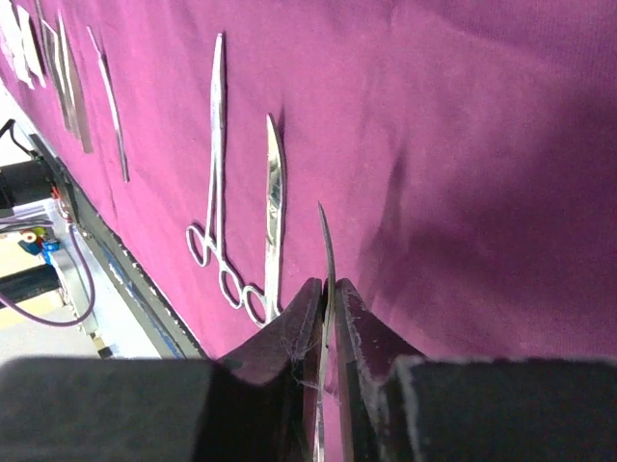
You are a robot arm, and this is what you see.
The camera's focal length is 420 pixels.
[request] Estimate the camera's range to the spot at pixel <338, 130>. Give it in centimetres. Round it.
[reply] 14 centimetres
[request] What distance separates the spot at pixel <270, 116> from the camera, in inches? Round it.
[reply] 7 inches
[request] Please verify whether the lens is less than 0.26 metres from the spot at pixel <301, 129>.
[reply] yes
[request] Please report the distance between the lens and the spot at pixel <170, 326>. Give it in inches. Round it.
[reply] 17 inches
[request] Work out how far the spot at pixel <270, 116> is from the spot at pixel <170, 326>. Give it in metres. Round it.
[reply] 0.34 metres
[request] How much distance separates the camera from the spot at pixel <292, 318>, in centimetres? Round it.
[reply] 10 centimetres
